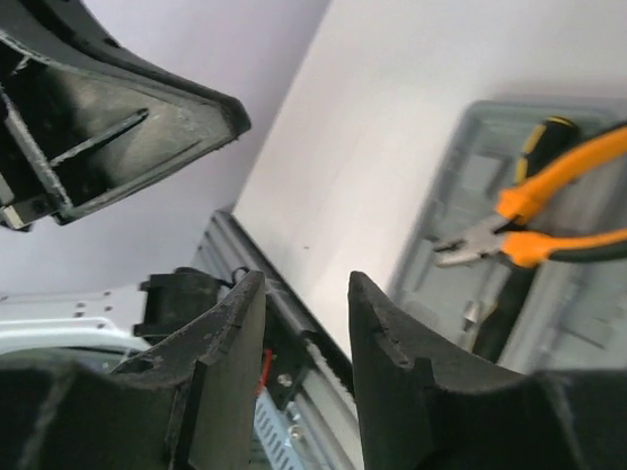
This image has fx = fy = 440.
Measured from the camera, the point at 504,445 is 4 centimeters away.
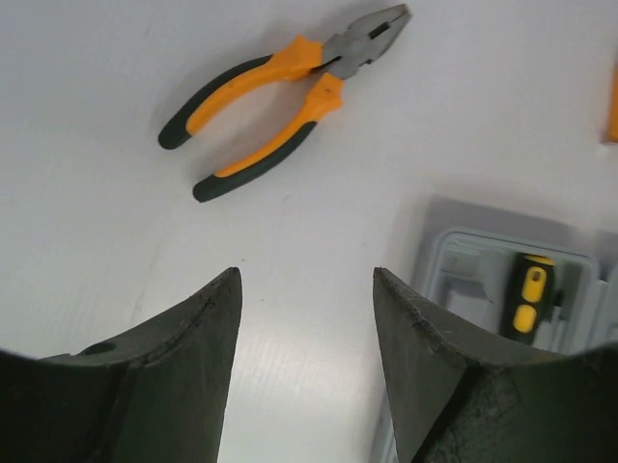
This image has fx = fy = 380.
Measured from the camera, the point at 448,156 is 25 centimeters away.
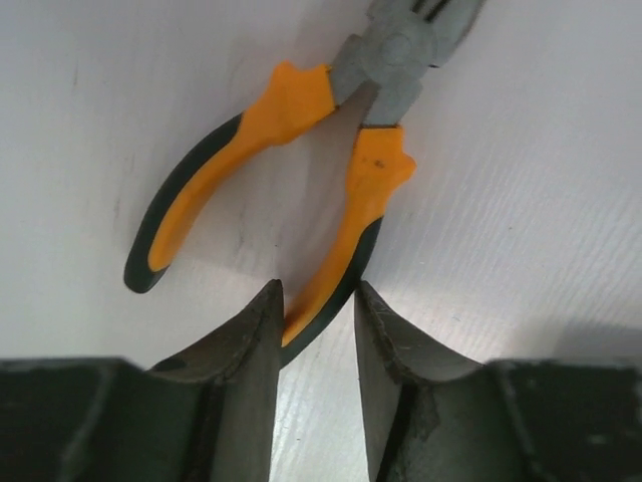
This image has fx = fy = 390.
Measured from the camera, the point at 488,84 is 12 centimeters away.
